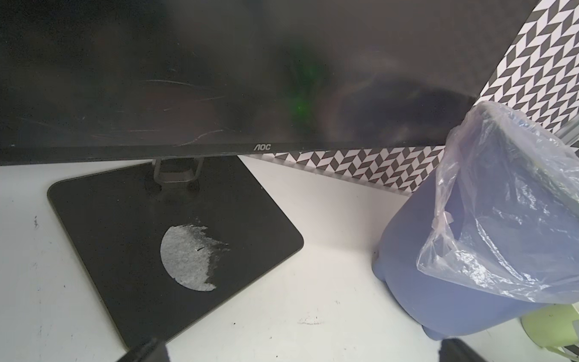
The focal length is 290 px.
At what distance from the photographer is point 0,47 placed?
0.11 meters

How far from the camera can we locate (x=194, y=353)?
27.9 centimetres

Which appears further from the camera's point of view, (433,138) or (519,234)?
(433,138)

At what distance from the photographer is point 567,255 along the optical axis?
0.977ft

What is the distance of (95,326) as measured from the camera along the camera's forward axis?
0.26 m

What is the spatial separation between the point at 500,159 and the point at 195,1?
336mm

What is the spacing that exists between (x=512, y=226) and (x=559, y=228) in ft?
0.12

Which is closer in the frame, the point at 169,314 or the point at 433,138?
the point at 169,314

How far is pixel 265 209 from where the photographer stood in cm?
43.0

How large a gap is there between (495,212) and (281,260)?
252 mm

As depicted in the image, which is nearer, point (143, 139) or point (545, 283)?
point (143, 139)

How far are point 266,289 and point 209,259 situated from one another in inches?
3.07

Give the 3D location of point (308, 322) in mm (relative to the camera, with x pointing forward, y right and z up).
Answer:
(356, 22, -162)

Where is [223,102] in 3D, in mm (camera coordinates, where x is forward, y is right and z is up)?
(183, -43, 47)

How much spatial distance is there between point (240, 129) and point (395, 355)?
358 millimetres

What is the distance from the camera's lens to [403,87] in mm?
281

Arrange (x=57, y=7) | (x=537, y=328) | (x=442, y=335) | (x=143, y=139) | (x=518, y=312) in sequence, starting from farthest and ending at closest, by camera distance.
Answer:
(x=537, y=328) → (x=442, y=335) → (x=518, y=312) → (x=143, y=139) → (x=57, y=7)

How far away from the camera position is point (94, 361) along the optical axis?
24.2cm

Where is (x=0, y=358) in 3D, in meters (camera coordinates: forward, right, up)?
(0.217, -0.227, -0.130)

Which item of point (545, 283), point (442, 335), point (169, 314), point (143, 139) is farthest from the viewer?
point (442, 335)

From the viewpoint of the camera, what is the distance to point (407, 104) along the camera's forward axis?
0.993 feet

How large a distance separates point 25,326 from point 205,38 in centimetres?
27.1

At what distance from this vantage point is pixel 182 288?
303mm
